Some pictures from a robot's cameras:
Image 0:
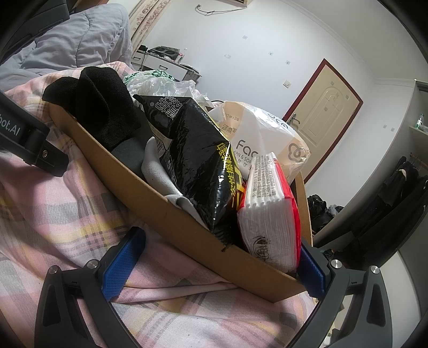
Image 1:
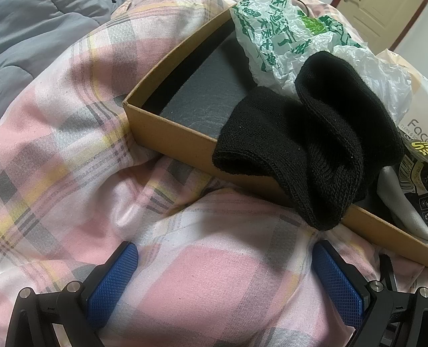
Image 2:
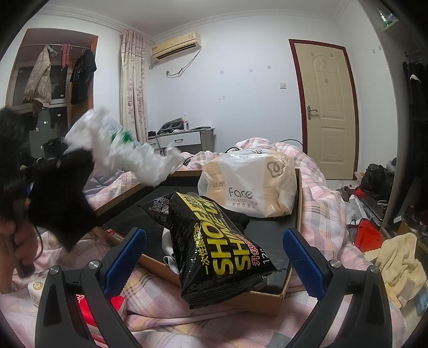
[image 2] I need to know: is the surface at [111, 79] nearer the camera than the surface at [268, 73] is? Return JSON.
{"answer": true}
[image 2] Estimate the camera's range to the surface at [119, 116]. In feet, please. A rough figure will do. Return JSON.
{"answer_ft": 6}
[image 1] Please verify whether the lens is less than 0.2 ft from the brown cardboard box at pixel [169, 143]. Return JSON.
{"answer": false}
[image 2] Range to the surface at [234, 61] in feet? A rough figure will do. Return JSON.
{"answer_ft": 7}
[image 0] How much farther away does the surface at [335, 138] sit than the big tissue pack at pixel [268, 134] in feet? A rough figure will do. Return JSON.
{"answer_ft": 6}
